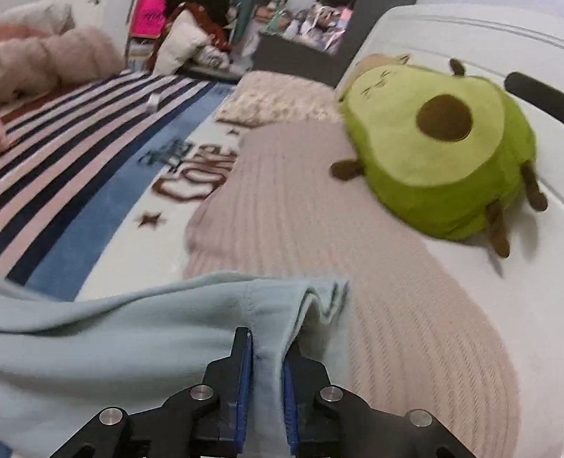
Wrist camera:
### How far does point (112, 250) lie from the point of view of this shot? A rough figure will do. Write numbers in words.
Twenty-nine centimetres.

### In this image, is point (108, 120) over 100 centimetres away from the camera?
No.

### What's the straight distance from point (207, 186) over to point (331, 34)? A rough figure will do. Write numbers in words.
One hundred fifty-five centimetres.

